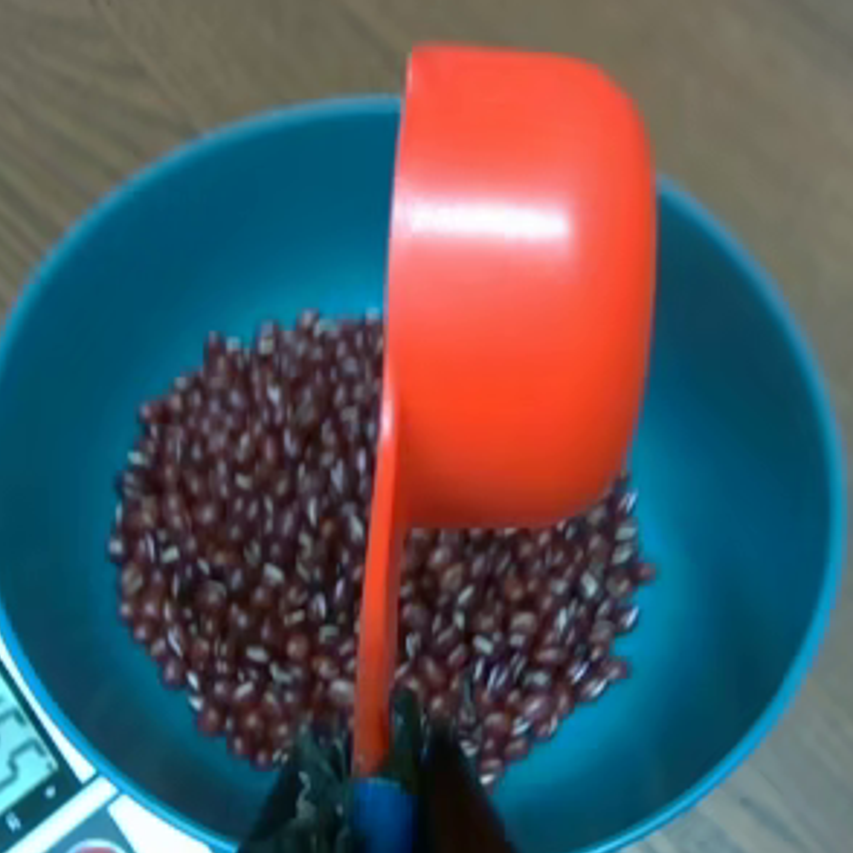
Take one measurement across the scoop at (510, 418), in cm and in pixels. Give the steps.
True size ≈ 2.9 cm
Edge pixels: (382, 408), (633, 428)
Apparent size = √((633 − 382)² + (428 − 408)²) = 252 px
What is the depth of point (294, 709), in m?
0.20
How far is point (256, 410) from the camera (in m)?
0.23
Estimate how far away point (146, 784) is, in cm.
15.2
